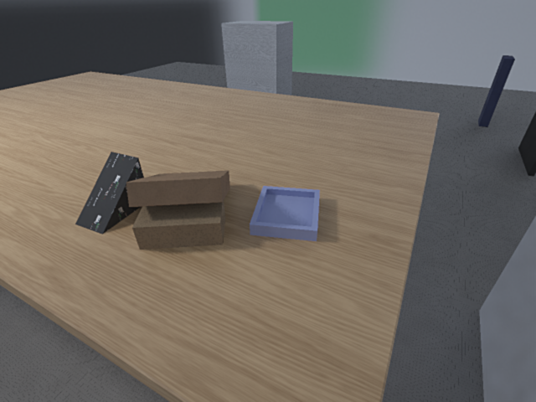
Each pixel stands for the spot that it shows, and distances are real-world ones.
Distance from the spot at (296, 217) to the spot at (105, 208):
289 mm
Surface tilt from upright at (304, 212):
90 deg
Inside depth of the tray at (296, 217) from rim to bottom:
11 mm
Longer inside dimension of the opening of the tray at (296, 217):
91 mm
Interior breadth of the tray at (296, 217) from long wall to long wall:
79 mm
